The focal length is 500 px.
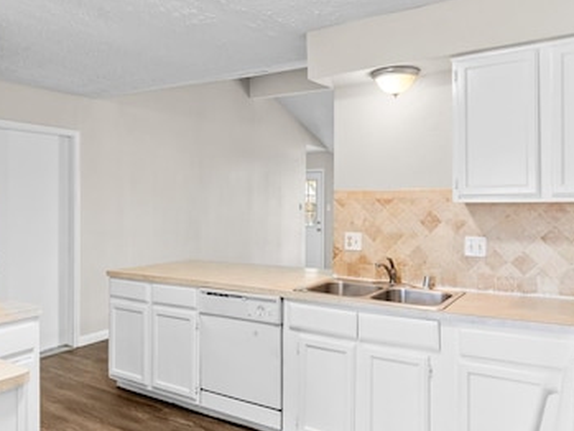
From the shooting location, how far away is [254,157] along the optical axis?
23.2 ft

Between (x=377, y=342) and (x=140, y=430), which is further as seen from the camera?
(x=140, y=430)

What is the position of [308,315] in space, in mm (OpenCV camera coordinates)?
(111, 542, 2791)

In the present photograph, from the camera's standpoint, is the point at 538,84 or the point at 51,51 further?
the point at 51,51

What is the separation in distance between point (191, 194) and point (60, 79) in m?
2.21

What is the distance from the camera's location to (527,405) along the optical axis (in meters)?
2.25

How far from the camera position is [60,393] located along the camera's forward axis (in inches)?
142

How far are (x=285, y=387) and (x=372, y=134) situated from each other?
5.41 ft

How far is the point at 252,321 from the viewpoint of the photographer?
2984mm

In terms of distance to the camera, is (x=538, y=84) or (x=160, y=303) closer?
(x=538, y=84)

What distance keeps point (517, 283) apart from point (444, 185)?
26.2 inches

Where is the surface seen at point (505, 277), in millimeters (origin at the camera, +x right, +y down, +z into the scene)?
(1198, 334, 2829)

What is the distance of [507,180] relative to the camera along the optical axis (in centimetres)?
255

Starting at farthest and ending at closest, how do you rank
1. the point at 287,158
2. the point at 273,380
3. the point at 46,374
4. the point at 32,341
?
the point at 287,158 > the point at 46,374 > the point at 273,380 > the point at 32,341

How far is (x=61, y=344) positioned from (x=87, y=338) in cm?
24

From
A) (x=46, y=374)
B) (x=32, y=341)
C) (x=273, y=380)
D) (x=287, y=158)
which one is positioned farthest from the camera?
(x=287, y=158)

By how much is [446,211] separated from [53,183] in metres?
3.55

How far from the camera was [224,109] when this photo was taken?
6.43m

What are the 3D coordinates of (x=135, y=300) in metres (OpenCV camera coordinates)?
(-1.06, 0.59, 3.50)

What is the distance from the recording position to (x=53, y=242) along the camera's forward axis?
4.67 meters

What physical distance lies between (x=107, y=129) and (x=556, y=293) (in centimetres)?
416

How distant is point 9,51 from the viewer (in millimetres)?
3379

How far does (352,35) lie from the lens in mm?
2964
